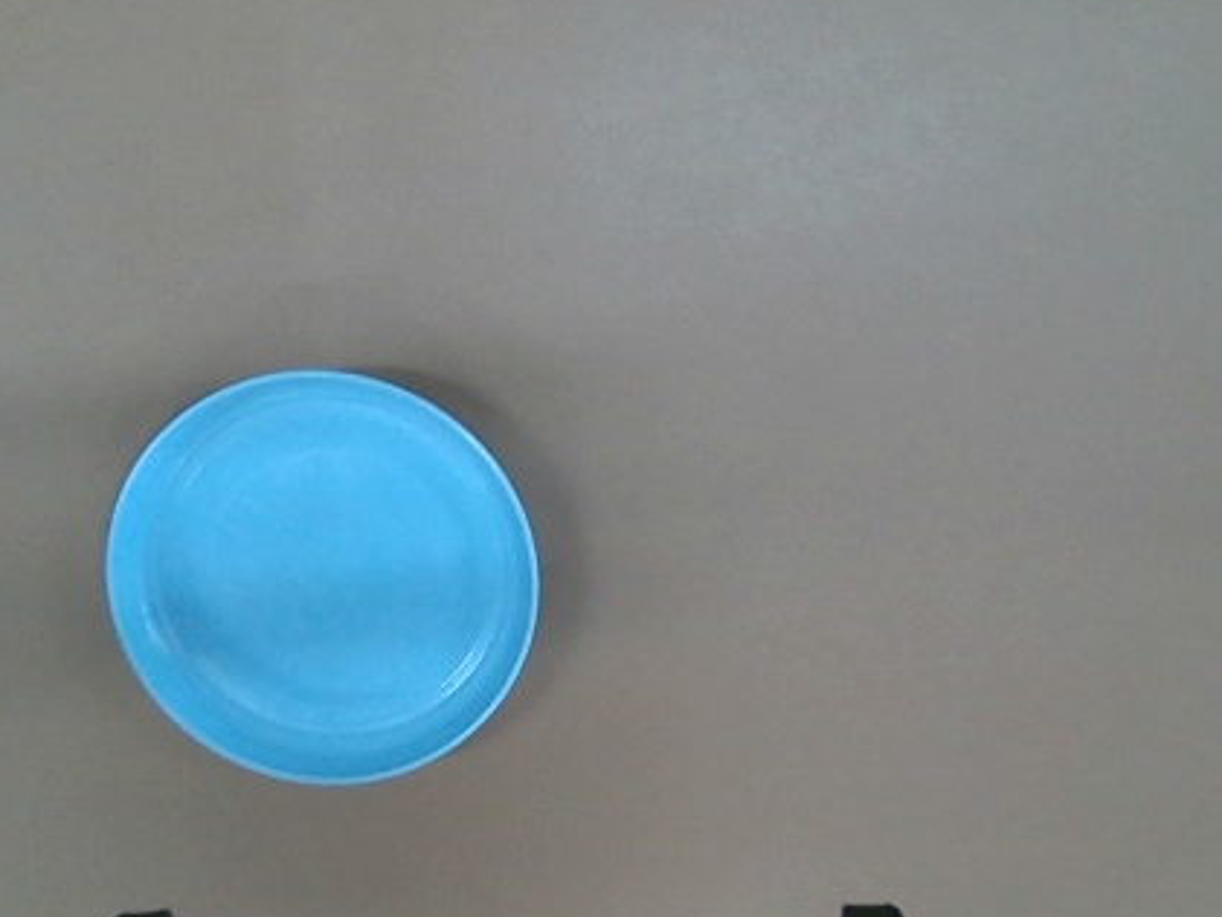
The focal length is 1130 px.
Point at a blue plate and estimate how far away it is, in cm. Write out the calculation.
Location: (323, 564)
Endpoints: (108, 577), (538, 577)
Apparent span = 538 - 108 = 430 px
Actual span ≈ 19.7 cm
Depth = focal length · actual span / apparent span = 1130 · 19.7 / 430 = 51.8 cm
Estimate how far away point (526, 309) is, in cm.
51.1
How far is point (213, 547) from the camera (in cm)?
53.0
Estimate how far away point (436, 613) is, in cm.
53.8
